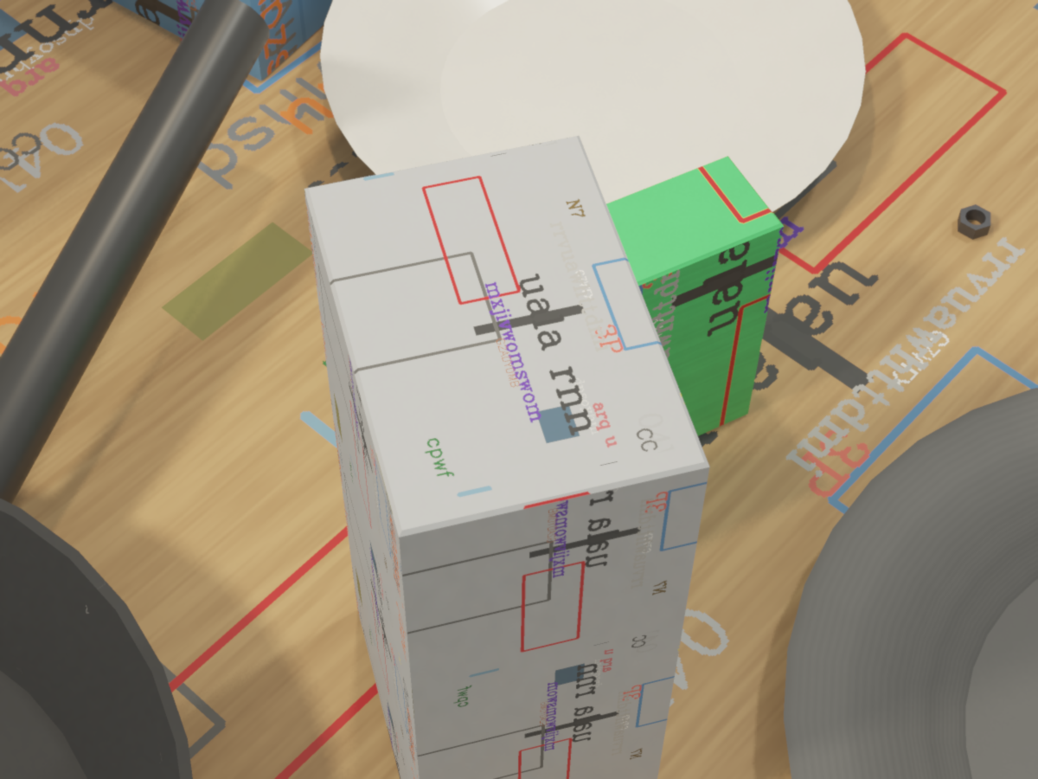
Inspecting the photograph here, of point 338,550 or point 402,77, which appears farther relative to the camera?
point 402,77

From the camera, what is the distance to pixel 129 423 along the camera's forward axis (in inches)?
22.02

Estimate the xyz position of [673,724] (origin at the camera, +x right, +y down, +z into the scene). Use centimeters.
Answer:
(4.2, 9.0, 50.4)

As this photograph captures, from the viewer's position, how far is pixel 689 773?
49.6 centimetres

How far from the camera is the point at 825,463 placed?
0.553 m

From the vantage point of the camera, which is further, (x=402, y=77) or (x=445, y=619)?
(x=402, y=77)

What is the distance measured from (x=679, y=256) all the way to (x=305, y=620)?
14.6 centimetres

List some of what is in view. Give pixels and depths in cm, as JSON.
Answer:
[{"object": "nut", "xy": [976, 215], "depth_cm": 60.7}]

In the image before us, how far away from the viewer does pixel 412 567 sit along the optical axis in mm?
342

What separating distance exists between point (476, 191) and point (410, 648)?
0.093m

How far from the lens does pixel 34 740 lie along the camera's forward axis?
49.5 cm

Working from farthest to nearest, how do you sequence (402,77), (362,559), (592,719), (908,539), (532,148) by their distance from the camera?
1. (402,77)
2. (908,539)
3. (362,559)
4. (592,719)
5. (532,148)

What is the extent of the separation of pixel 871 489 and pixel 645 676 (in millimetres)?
147

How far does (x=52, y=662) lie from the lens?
1.619ft

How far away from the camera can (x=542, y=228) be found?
373 millimetres

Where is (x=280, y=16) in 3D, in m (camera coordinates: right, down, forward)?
(-0.080, -0.126, 0.631)

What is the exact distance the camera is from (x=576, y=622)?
0.377 meters

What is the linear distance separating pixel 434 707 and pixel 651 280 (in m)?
0.141
